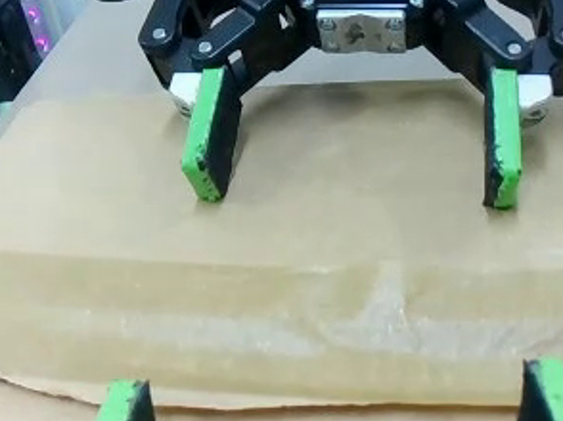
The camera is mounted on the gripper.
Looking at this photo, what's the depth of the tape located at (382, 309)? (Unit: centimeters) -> ~18.4cm.
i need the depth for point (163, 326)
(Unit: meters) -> ~0.189m.
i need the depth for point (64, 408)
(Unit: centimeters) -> ~17.2cm.
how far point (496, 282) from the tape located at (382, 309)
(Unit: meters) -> ~0.033m.
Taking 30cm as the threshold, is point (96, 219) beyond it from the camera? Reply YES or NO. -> NO.
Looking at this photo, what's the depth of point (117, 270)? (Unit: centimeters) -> ~20.8cm.
